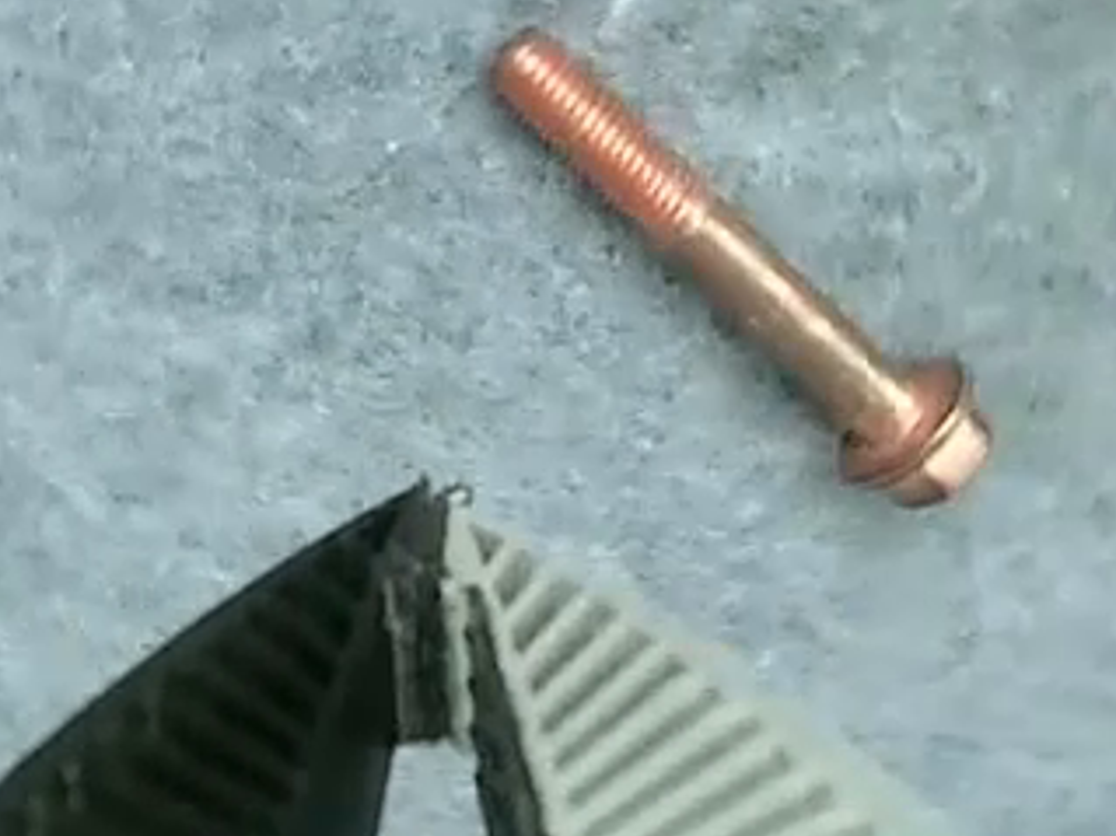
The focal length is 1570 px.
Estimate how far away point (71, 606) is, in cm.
21.4
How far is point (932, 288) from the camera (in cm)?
19.3
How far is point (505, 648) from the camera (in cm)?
11.3
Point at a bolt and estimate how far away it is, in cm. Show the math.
Pixel: (918, 438)
Opposite edges: (501, 100), (971, 476)
Apparent span = √((971 - 501)² + (476 - 100)²) = 602 px
Physical span ≈ 7.4 cm
Distance = focal length · physical span / apparent span = 1570 · 7.4 / 602 = 19.3 cm
